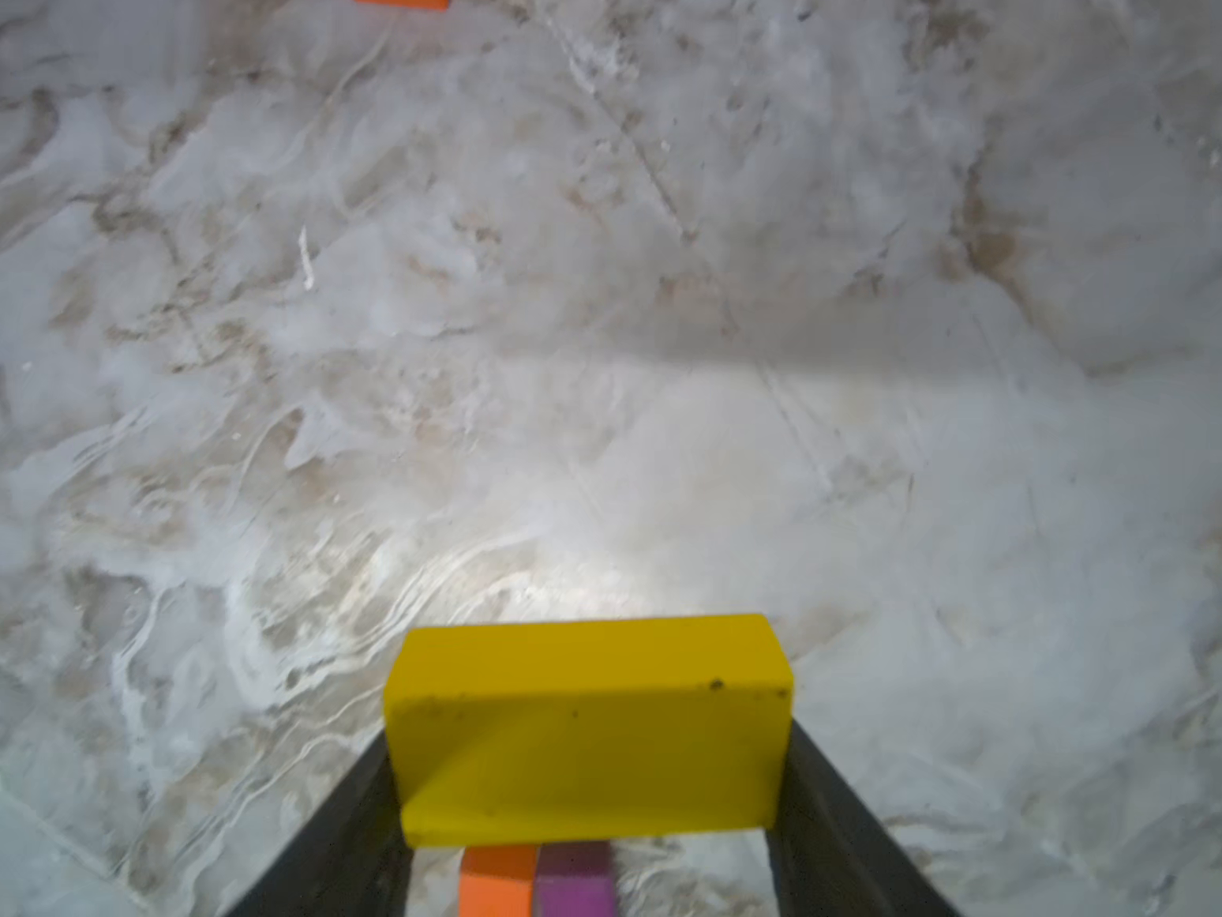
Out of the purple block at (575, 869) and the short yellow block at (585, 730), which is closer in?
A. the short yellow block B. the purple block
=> A. the short yellow block
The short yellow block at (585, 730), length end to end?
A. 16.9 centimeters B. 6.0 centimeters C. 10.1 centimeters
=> B. 6.0 centimeters
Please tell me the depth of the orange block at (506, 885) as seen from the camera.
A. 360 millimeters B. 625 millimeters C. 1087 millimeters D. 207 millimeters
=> D. 207 millimeters
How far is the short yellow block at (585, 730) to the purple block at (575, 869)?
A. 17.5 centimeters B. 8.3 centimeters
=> A. 17.5 centimeters
